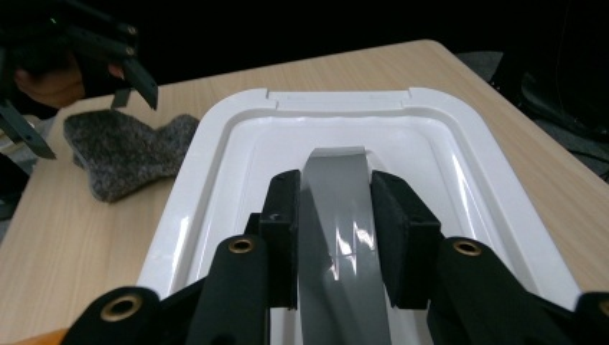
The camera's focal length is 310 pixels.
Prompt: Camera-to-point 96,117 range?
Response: roughly 33.1 cm

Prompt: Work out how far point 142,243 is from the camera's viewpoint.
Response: roughly 29.7 cm

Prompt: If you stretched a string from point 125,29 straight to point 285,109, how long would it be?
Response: roughly 18.6 cm

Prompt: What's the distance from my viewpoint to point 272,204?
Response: roughly 7.9 cm

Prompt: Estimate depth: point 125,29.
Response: roughly 27.0 cm

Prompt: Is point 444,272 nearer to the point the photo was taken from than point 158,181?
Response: yes

